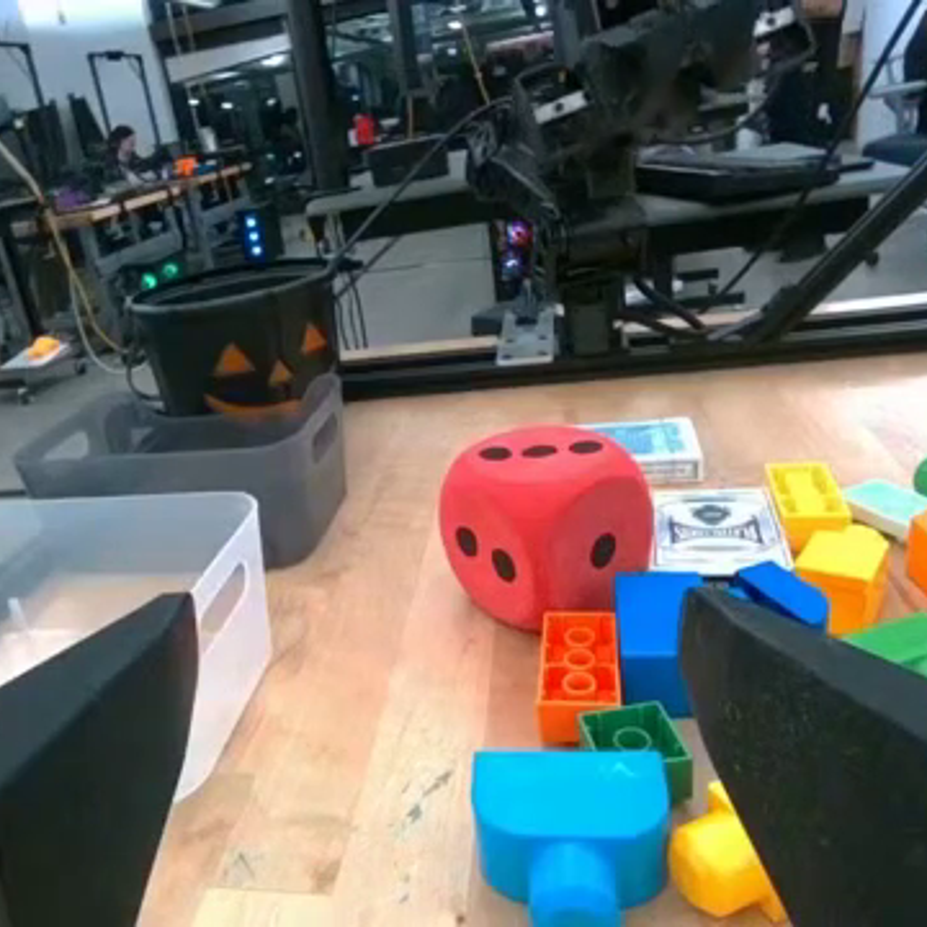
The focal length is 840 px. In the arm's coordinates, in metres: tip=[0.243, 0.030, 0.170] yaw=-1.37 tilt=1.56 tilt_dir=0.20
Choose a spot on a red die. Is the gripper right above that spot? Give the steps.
Red die: at (547, 526)
Spot straight below the gripper: below the picture
Error right in the picture ≈ 0.057 m
Error up in the picture ≈ 0.233 m
Picture right, in the arm's axes = (cos(yaw), sin(yaw)) = (cos(-1.37), sin(-1.37)) = (0.199, -0.980)
Picture up, in the arm's axes = (-sin(yaw), cos(yaw)) = (0.980, 0.199)
Move = error right · picture right + error up · picture up = 0.057 · (0.199, -0.980) + 0.233 · (0.980, 0.199) = (0.240, -0.009) m
New position = tip + move = (0.243, 0.030) + (0.240, -0.009) = (0.483, 0.021) m
Length of the move = √(0.240² + (-0.009)²) = 0.240 m
Lined up (within 0.02 m)? 0.240 ≥ 0.02, so no
